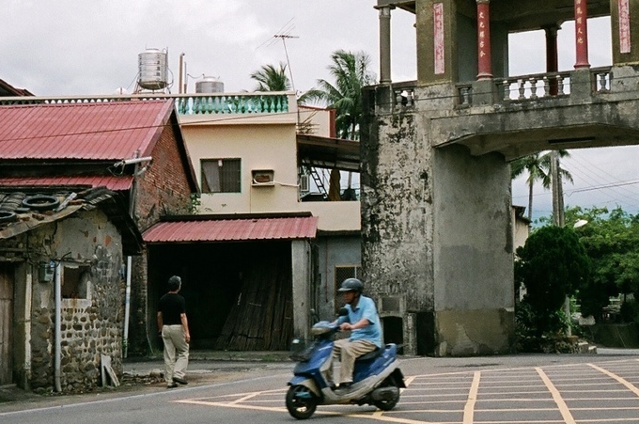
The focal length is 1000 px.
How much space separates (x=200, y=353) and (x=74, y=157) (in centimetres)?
599

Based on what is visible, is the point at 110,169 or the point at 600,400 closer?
the point at 600,400

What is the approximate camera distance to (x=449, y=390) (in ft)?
44.2

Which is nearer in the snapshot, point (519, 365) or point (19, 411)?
point (19, 411)

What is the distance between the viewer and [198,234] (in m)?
26.5

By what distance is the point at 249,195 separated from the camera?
32848mm

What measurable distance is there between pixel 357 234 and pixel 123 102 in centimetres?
772

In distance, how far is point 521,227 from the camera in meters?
41.1

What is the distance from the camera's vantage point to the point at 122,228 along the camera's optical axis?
1855 cm

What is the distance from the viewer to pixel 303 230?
2607 centimetres

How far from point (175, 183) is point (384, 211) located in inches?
280

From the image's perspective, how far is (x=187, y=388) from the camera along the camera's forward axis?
52.3 feet

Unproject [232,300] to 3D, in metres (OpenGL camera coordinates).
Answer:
(-2.38, -2.45, -28.35)

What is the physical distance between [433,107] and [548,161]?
70.5 feet

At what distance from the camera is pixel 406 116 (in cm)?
2485

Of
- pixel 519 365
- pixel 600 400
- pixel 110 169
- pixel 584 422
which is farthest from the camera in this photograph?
pixel 110 169

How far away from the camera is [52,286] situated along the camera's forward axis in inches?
627

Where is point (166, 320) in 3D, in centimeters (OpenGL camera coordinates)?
(-244, -174, -1661)

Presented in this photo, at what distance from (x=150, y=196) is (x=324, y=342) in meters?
16.9

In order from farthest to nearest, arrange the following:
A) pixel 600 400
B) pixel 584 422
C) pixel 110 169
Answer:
pixel 110 169, pixel 600 400, pixel 584 422

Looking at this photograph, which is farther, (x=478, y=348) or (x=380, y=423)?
(x=478, y=348)

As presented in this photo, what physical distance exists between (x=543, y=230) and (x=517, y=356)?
6347 mm

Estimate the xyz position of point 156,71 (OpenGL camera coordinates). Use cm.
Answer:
(-615, 534, -3906)
